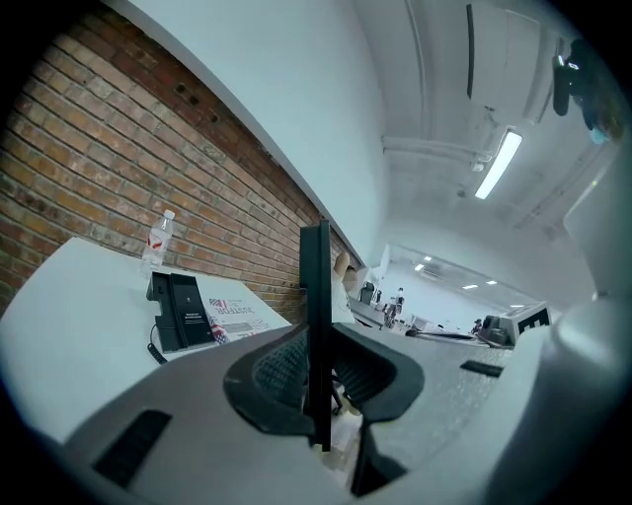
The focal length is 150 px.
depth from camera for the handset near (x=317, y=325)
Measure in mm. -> 100mm.
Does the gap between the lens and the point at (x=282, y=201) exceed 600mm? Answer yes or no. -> Yes.
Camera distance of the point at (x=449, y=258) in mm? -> 2327mm.
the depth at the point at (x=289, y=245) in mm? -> 1092mm.
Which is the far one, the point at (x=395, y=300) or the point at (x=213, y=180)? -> The point at (x=395, y=300).
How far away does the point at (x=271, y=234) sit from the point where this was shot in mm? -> 913mm.
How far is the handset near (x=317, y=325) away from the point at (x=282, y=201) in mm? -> 908mm.
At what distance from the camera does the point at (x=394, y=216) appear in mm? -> 3035mm.
